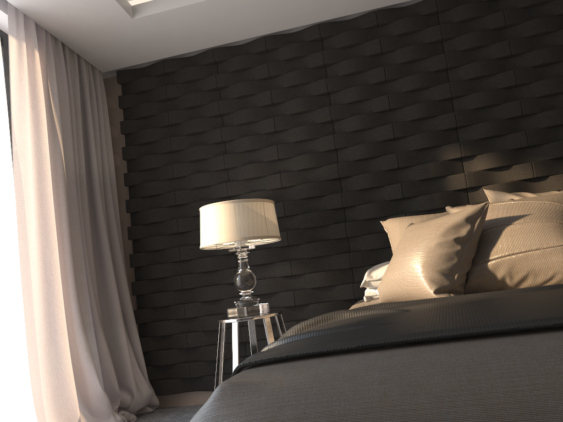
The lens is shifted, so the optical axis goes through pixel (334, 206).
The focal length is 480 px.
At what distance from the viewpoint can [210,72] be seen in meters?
3.53

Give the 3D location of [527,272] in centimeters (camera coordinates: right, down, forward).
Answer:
(76, 26, 191)

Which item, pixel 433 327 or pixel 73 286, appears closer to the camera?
pixel 433 327

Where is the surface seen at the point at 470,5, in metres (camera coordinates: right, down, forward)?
(0.88, -1.30, 3.13)

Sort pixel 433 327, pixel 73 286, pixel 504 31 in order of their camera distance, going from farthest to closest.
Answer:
pixel 504 31 > pixel 73 286 > pixel 433 327

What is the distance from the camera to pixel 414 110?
314 cm

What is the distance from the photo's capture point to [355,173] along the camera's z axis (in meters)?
3.20

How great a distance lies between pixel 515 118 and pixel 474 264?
4.61 feet

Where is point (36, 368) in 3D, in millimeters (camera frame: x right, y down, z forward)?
(-1583, 860, 2561)

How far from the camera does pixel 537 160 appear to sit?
298cm

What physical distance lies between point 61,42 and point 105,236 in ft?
4.39

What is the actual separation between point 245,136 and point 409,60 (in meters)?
1.24

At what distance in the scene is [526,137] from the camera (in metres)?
2.97

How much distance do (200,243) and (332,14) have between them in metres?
1.77

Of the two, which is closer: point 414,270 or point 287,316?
point 414,270

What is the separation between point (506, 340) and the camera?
1.07 meters

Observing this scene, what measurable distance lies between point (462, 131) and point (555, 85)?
613 mm

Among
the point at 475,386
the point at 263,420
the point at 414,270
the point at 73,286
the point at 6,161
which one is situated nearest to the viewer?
the point at 475,386

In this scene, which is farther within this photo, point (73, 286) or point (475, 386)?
point (73, 286)

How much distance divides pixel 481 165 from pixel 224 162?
1.73m

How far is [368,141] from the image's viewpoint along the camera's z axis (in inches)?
127

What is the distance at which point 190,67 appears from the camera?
3.53 m

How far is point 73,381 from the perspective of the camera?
2.68 m
